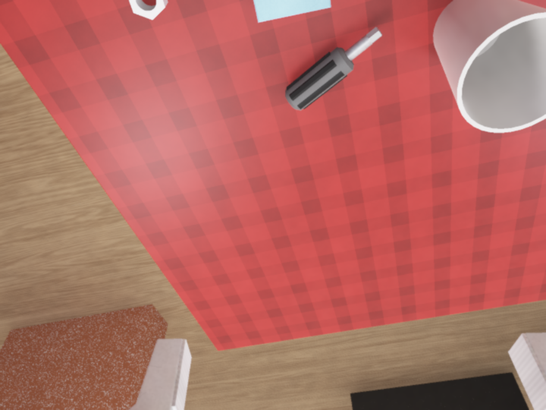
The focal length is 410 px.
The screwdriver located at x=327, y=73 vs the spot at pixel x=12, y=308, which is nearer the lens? screwdriver located at x=327, y=73
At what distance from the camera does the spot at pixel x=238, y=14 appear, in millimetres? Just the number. 342
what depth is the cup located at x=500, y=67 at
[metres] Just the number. 0.342
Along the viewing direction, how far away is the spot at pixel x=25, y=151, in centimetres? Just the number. 127.4
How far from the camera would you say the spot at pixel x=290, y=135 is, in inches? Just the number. 16.5
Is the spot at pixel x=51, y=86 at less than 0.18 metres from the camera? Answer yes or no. no
